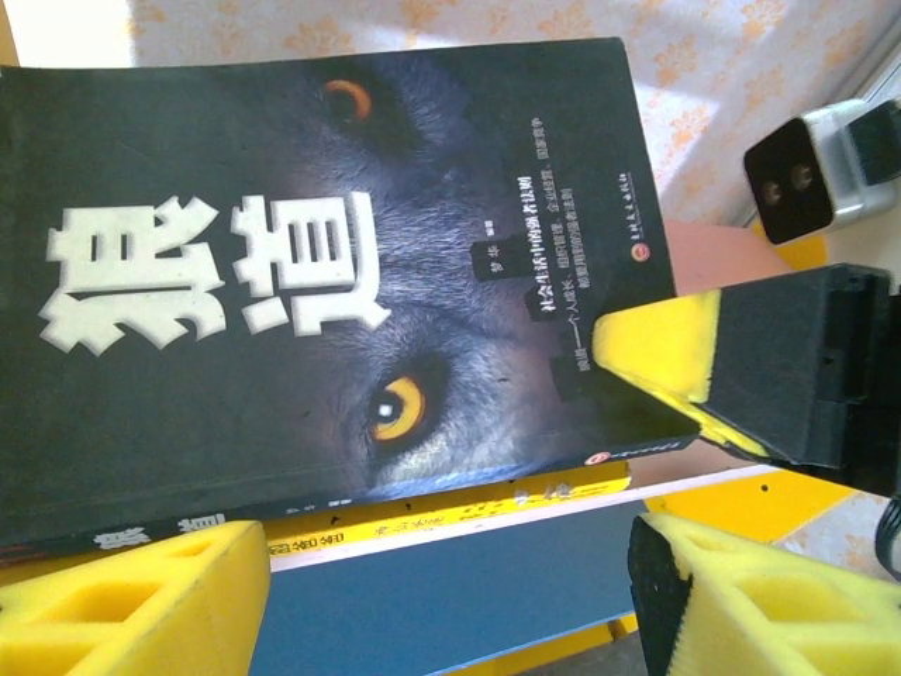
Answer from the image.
How far is the wolf book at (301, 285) laterally from where the fingertips are? (Unit: centimeters) 4.3 centimeters to the left
Give the up/down error between the gripper's forward axis and the wolf book, measured in the wrist camera view. (Unit: centimeters) 1.7 centimeters up
Is the gripper going to be short of the wolf book even after moving 4.9 centimeters in the direction it points? (Y/N) Y
